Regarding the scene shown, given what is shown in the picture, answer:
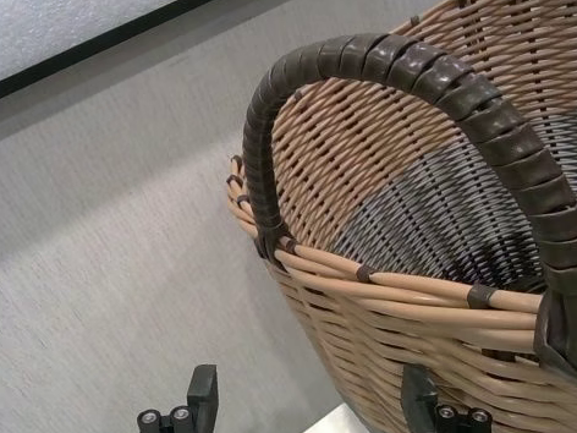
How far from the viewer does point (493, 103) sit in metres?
0.122

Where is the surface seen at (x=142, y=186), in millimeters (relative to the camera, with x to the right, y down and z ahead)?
(-138, -28, 454)

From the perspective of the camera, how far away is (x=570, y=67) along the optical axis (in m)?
0.381

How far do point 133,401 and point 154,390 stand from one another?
0.024 m

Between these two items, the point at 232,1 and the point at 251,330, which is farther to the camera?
the point at 251,330

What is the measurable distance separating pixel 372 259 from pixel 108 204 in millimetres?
252

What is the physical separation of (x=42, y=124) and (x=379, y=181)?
0.301 metres

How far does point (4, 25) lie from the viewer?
1.156 ft

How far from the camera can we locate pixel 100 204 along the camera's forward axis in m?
0.441

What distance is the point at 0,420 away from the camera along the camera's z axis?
0.449 m

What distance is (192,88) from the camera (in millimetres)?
452

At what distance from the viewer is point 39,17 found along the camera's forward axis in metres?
0.362

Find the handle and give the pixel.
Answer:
(445,98)

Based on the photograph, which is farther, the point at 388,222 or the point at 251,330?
the point at 251,330

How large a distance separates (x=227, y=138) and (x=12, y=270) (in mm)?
232

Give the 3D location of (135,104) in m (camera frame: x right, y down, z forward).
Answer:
(-0.138, -0.100, 0.432)

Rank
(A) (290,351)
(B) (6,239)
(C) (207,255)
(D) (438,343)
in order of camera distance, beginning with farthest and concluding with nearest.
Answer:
(A) (290,351) > (C) (207,255) > (B) (6,239) > (D) (438,343)

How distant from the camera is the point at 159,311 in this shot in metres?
0.496
